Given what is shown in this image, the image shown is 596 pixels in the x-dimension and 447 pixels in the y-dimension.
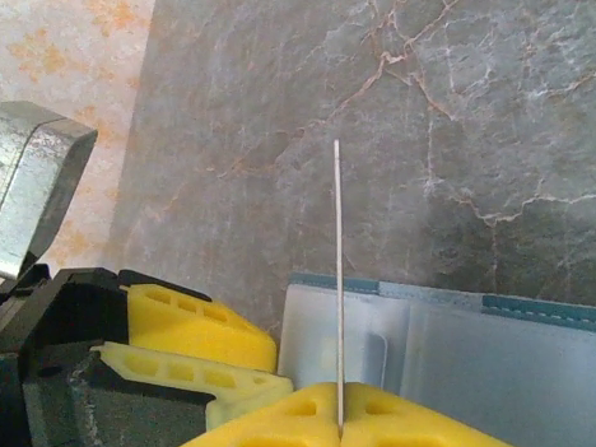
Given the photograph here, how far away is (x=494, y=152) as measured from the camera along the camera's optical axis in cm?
12.4

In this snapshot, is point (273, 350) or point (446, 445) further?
point (273, 350)

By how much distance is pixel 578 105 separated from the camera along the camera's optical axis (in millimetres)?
105

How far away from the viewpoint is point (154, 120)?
0.463 meters

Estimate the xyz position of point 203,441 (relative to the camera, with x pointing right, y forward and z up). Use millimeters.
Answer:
(-13, 72, -31)

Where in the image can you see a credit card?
(339, 262)

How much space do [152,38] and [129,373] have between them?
45.9 centimetres

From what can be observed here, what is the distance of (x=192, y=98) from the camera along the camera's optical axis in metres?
0.366

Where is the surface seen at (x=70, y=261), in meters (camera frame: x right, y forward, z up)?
(-0.282, 0.648, -0.048)

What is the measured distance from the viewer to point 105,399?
5.23 inches

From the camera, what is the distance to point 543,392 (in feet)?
0.330

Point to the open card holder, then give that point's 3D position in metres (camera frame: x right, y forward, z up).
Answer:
(568, 364), at (0.055, 0.097, -0.029)

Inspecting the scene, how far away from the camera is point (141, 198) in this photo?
467 millimetres

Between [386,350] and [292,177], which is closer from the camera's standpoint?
[386,350]

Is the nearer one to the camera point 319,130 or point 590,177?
point 590,177

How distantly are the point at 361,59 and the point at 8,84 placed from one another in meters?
0.522

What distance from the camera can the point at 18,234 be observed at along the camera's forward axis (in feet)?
0.443

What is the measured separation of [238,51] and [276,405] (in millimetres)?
254

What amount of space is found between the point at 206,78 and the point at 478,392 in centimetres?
28.9
